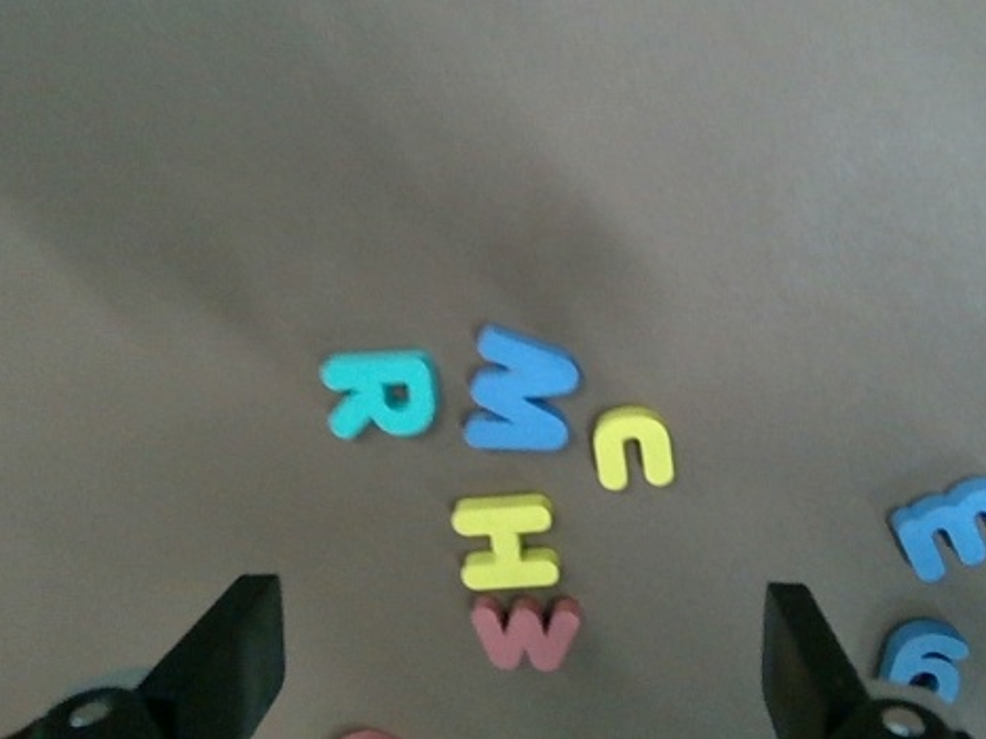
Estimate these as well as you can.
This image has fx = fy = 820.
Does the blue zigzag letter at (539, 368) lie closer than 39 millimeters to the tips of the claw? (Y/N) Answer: N
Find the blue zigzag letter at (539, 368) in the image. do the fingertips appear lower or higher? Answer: lower
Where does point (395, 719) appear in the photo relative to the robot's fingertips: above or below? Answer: below
